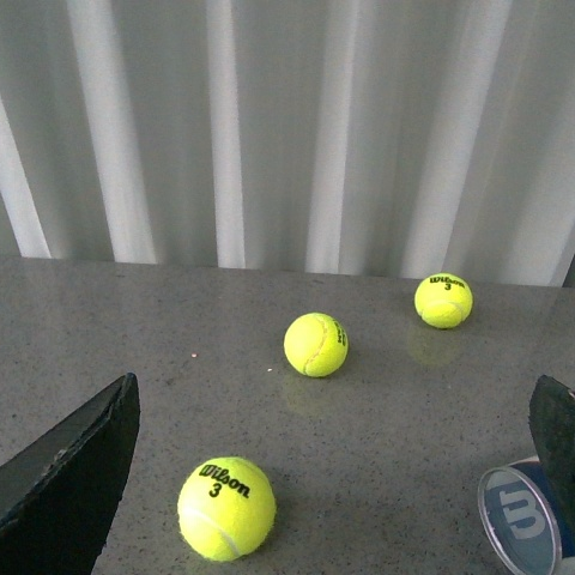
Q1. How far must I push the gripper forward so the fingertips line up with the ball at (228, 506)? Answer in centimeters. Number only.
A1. 12.1

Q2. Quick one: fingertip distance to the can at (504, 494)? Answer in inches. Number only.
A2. 11.9

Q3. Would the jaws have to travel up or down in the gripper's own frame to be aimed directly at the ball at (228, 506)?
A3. down

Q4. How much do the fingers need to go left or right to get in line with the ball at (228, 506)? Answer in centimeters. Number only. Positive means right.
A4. -4.7

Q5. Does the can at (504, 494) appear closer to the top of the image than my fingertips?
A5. no

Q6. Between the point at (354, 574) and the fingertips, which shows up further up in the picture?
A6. the fingertips

